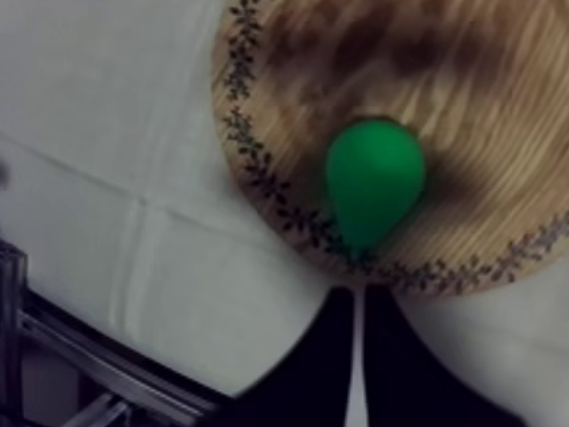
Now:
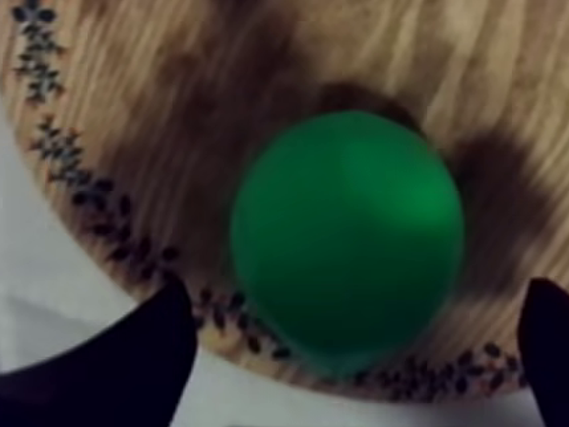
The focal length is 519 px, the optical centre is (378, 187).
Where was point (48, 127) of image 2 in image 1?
[235, 112]
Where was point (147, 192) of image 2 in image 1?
[281, 153]
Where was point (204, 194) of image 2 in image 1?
[310, 158]
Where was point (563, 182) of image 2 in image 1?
[483, 177]
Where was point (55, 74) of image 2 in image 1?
[246, 88]
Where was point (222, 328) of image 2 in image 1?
[301, 230]
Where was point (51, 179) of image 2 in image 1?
[228, 138]
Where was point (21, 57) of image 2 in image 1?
[229, 75]
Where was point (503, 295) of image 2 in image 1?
[448, 230]
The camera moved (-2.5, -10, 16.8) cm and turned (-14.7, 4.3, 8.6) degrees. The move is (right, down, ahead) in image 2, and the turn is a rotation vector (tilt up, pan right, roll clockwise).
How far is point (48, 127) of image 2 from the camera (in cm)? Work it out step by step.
Match in image 1: (235, 112)
Lens distortion: too large to triangulate
Depth ≈ 15.1 cm
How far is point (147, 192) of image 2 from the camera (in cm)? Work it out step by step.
Match in image 1: (281, 153)
Lens distortion: too large to triangulate
Depth ≈ 16.1 cm
